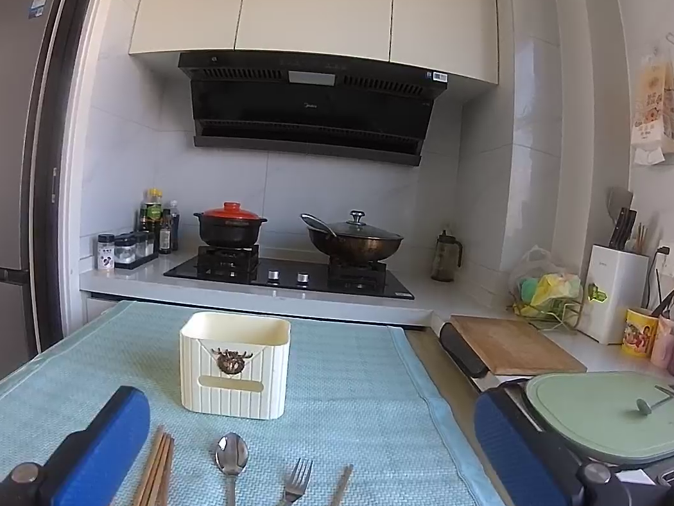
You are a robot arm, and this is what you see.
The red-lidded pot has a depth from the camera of 1244 mm.
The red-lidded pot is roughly 201 mm across.
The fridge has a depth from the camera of 850 mm.
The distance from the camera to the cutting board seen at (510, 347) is 715 mm.
